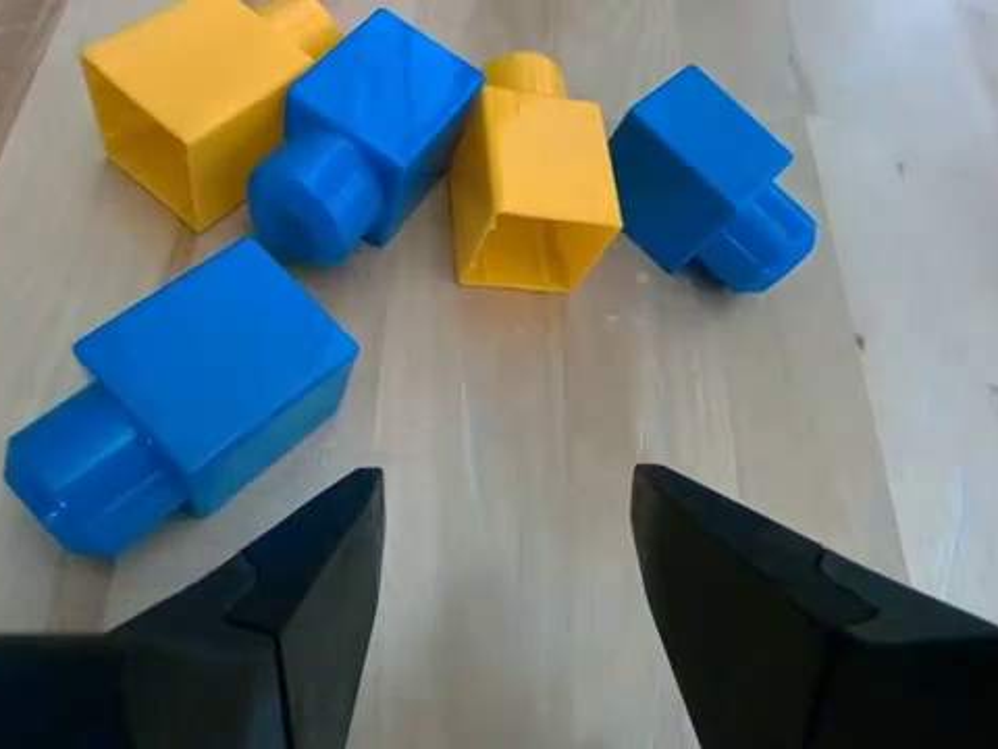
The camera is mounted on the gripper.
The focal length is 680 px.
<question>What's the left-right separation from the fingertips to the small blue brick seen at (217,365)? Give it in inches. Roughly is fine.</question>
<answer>left by 2</answer>
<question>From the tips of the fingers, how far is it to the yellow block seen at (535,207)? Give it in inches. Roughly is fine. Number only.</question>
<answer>3</answer>
